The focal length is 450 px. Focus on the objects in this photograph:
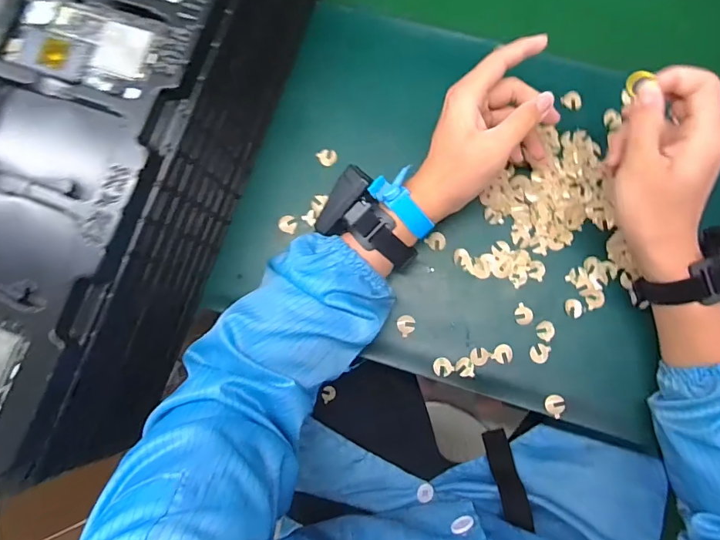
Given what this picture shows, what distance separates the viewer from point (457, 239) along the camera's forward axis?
1.467ft

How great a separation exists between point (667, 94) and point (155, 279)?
1.452 feet

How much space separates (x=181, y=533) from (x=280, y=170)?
0.34 metres

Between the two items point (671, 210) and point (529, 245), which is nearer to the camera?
point (671, 210)

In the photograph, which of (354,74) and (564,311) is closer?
(564,311)

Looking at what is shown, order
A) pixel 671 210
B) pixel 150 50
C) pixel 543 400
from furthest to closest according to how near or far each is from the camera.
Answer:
pixel 543 400
pixel 150 50
pixel 671 210

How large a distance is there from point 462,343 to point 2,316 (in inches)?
14.64

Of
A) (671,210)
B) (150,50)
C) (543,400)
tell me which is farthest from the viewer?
(543,400)

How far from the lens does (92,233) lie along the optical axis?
34.1 cm

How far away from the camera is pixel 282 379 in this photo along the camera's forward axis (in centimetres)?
38.3

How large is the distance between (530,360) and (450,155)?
0.21m

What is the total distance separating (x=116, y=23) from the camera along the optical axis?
371mm

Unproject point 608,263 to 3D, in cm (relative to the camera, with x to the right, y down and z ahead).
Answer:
(24.4, -0.6, 42.5)

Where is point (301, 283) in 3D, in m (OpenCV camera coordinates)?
(-0.049, 0.011, 0.386)

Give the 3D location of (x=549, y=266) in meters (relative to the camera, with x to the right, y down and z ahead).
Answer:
(0.188, -0.003, 0.432)

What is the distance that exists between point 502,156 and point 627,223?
113mm

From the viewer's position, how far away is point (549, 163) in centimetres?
44.0

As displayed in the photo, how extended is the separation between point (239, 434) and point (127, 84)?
282 millimetres

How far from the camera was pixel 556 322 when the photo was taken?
0.42 metres

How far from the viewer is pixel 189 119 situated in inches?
14.48

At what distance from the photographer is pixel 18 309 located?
1.130 ft

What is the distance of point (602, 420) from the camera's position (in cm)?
40.1
